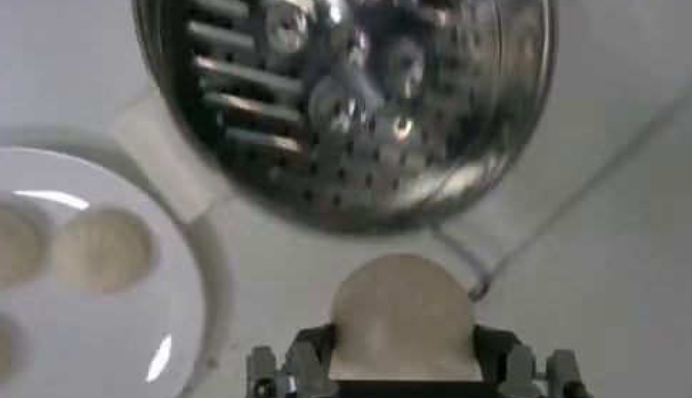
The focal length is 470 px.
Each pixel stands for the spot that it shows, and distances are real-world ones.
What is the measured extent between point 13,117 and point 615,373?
0.799m

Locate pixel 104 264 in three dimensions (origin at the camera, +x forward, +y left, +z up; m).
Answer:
(0.493, 0.246, -0.068)

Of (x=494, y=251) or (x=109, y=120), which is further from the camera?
(x=494, y=251)

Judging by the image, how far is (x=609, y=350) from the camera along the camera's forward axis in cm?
62.7

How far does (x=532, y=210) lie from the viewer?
61.8 centimetres

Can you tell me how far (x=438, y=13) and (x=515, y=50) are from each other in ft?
0.237

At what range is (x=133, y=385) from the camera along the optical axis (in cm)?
51.0

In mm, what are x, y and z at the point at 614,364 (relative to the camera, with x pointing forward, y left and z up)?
(632, -388, -239)

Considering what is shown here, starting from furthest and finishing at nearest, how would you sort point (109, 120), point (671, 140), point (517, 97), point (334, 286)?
1. point (671, 140)
2. point (334, 286)
3. point (109, 120)
4. point (517, 97)

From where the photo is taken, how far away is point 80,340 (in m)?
0.497

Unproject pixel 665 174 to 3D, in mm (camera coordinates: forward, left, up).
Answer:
(666, -481, 37)

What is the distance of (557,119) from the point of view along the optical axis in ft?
2.004

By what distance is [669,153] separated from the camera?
0.663 m

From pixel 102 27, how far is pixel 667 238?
0.756 m

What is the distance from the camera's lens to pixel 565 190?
627mm

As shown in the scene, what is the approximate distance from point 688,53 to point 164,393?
83.0cm

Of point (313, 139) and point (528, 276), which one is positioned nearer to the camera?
point (313, 139)

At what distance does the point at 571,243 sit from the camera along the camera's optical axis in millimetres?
638

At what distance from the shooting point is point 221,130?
1.247 ft

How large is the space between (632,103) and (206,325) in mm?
637

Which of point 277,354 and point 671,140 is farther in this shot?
point 671,140

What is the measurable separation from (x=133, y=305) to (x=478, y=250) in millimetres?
415

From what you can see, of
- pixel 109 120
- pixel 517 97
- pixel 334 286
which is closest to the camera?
pixel 517 97
